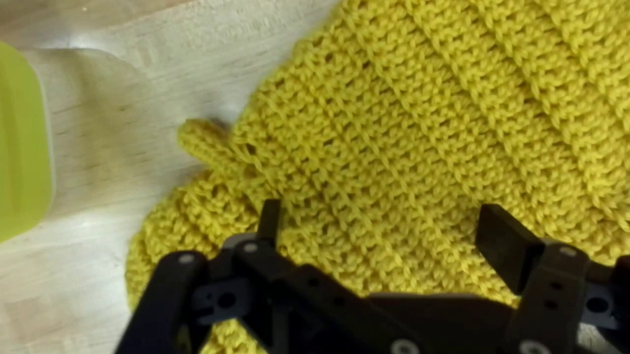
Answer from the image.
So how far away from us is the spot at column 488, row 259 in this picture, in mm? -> 152 mm
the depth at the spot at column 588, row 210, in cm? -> 16.5 cm
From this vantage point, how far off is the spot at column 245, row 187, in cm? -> 16.9 cm
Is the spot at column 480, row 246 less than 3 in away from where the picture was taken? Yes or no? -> No
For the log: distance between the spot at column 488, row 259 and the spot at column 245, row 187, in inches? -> 4.4 in
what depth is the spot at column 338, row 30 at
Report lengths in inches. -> 6.4 in
